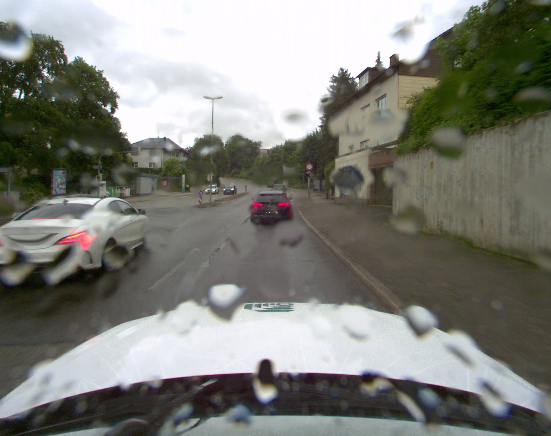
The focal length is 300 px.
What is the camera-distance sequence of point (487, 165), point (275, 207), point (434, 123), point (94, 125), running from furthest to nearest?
1. point (94, 125)
2. point (275, 207)
3. point (434, 123)
4. point (487, 165)

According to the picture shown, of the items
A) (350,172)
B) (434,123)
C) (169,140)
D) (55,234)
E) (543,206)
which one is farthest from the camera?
(169,140)

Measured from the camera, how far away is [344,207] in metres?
19.6

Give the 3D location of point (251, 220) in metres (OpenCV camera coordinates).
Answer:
(-1.05, 0.05, 12.67)

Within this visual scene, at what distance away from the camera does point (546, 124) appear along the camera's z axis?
534 centimetres

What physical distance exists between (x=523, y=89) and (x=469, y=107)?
1.94 meters

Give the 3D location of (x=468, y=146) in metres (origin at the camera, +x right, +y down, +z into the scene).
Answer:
(4.69, -1.75, 7.45)

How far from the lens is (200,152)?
242 feet

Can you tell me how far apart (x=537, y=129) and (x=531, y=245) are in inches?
81.6

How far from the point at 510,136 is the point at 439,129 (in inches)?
93.2

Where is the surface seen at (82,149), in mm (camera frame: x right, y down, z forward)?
(-22889, -7948, 34427)

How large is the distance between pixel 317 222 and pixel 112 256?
9499 mm

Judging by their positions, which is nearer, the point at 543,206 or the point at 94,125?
the point at 543,206

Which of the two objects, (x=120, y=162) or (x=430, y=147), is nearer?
(x=430, y=147)

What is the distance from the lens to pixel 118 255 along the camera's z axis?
6117mm

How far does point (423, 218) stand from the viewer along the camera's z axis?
9.83 metres

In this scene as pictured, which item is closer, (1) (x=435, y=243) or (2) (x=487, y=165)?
(2) (x=487, y=165)

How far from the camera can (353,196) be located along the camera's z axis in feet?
73.8

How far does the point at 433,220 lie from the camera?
924cm

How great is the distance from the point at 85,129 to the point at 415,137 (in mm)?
38102

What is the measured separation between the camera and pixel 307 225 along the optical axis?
500 inches

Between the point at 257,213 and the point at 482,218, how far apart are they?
7.78 metres

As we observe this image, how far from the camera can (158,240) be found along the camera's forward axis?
351 inches
